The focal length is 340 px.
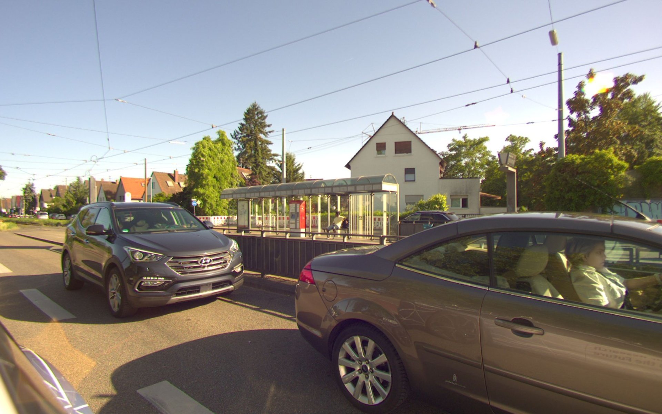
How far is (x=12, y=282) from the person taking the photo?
7347mm

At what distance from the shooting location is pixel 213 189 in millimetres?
46106

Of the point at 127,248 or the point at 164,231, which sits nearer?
the point at 127,248

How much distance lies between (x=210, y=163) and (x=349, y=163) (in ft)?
64.1

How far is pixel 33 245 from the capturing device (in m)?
17.2

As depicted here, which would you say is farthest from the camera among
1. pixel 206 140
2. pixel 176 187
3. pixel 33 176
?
pixel 176 187

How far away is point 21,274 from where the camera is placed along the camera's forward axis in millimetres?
8512

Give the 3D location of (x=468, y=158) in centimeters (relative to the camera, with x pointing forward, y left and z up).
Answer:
(5280, -2184, 702)

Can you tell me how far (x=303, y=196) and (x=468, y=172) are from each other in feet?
135

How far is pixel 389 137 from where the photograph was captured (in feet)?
119

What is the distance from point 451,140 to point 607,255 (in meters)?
58.7

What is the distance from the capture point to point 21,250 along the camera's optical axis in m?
14.4

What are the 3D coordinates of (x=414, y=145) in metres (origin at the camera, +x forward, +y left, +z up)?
(35.69, -9.17, 6.04)

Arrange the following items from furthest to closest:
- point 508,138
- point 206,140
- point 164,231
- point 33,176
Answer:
point 206,140 > point 508,138 > point 33,176 > point 164,231

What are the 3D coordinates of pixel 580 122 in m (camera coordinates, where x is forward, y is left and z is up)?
(21.94, -16.21, 5.13)

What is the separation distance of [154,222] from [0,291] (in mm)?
3092

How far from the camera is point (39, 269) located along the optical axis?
9233mm

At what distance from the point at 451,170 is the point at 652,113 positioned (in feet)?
77.0

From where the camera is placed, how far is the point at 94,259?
17.6 ft

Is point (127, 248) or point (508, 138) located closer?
point (127, 248)

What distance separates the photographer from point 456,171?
2172 inches

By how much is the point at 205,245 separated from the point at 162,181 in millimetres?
74257

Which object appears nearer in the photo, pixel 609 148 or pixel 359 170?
pixel 609 148
